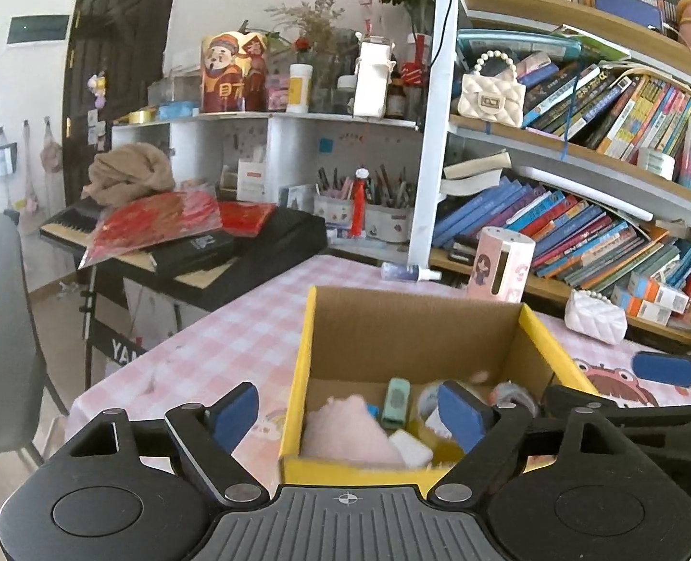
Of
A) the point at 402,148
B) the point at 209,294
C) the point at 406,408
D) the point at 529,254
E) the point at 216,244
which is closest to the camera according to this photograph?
the point at 406,408

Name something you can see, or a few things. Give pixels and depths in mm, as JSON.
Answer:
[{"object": "black keyboard", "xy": [271, 243], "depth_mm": 685}, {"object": "white quilted purse", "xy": [596, 318], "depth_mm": 512}, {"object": "pink cylinder holder", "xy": [502, 268], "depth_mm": 443}, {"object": "small spray bottle", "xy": [408, 272], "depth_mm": 666}, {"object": "yellow-edged cardboard box", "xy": [300, 373], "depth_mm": 228}, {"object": "pink plush", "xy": [348, 431], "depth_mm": 232}]

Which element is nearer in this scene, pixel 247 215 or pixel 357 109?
pixel 357 109

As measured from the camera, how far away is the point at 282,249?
0.687 meters

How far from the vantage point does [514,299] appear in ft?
1.527

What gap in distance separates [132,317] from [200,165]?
26.98 inches

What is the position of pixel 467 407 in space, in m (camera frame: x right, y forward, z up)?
(0.041, 0.111, -0.043)

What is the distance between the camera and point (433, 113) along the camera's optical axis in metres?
0.591

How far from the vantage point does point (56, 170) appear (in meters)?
1.679

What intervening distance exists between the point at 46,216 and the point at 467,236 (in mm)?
2411

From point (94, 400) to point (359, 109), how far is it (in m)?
0.600

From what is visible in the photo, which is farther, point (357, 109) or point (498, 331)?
point (357, 109)

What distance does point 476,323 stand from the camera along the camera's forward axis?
365 millimetres

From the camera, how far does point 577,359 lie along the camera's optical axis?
0.475 metres

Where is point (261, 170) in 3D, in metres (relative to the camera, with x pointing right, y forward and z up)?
(-0.219, 0.897, 0.290)

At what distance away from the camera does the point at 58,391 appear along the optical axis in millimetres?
1131

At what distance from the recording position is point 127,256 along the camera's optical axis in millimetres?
646

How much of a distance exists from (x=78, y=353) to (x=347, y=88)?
164.1 cm
